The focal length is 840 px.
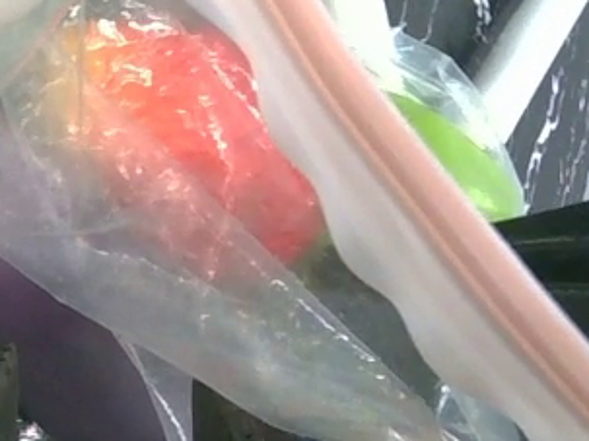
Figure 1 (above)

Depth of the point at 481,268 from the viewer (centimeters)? Approximately 9.9 centimeters
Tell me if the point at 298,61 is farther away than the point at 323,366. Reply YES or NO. NO
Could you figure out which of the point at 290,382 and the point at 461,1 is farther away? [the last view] The point at 461,1
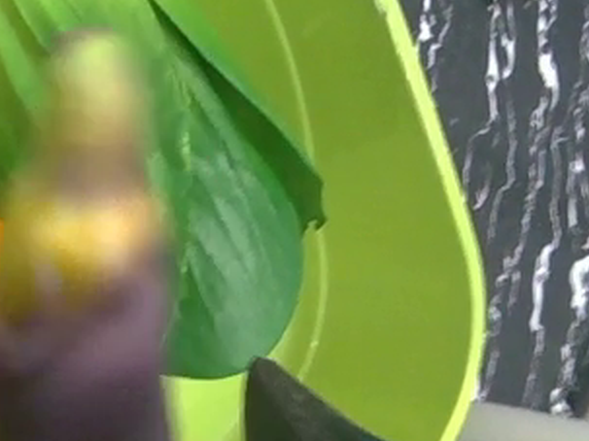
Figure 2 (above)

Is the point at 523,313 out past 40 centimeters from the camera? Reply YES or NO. YES
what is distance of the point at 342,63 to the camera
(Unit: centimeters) Approximately 30.1 centimeters
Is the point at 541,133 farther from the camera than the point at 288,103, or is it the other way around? The point at 541,133
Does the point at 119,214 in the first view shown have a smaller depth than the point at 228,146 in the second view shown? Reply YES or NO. YES
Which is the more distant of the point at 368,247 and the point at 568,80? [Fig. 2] The point at 568,80
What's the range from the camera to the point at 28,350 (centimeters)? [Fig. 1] Approximately 15.6 centimeters
